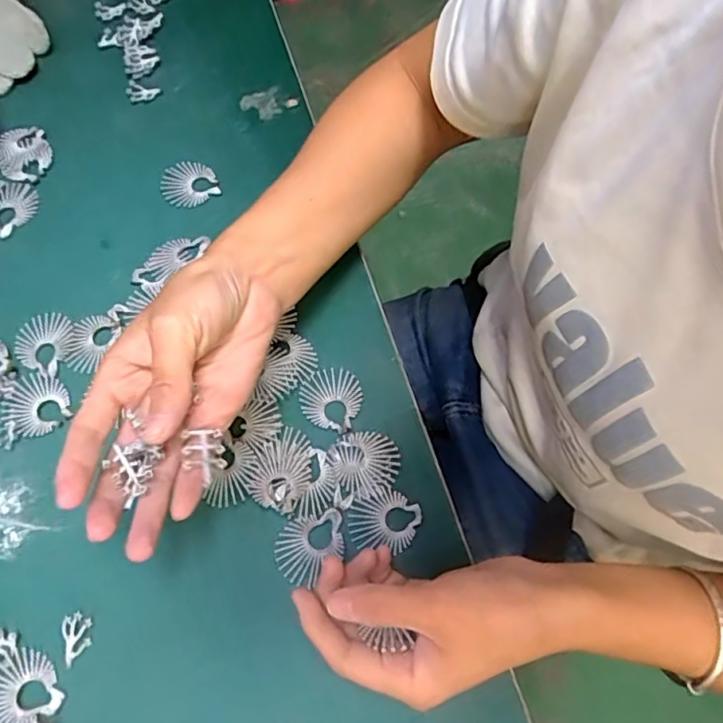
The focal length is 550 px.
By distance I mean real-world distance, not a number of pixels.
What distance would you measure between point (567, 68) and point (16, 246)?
1.271 feet

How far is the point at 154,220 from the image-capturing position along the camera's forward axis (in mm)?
413

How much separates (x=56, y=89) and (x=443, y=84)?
344 millimetres

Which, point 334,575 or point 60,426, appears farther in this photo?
point 60,426

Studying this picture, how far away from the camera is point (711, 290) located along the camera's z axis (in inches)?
8.67

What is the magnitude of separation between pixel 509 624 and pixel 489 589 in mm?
17

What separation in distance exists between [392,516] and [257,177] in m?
0.27

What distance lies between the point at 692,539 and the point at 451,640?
13.0 centimetres

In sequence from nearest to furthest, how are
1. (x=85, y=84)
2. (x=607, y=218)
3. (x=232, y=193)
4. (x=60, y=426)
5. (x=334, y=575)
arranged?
(x=607, y=218), (x=334, y=575), (x=60, y=426), (x=232, y=193), (x=85, y=84)

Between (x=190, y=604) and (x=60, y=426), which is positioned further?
(x=60, y=426)

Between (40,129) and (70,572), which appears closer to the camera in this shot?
(70,572)

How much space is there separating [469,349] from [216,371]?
10.24 inches

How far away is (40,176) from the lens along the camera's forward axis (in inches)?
16.94

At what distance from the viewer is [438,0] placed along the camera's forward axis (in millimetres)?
1544

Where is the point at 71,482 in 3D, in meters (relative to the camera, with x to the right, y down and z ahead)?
(-0.124, 0.052, 0.235)

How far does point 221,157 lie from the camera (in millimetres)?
436

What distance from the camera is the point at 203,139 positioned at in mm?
437

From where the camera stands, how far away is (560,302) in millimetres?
277

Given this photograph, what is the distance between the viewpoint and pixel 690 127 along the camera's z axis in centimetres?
21.6

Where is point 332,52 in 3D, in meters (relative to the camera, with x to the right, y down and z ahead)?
(-0.077, -0.818, 1.460)

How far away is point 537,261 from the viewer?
28.4cm

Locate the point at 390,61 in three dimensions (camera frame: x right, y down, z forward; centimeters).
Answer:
(1.9, -20.1, 36.9)

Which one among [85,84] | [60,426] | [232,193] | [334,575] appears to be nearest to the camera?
[334,575]
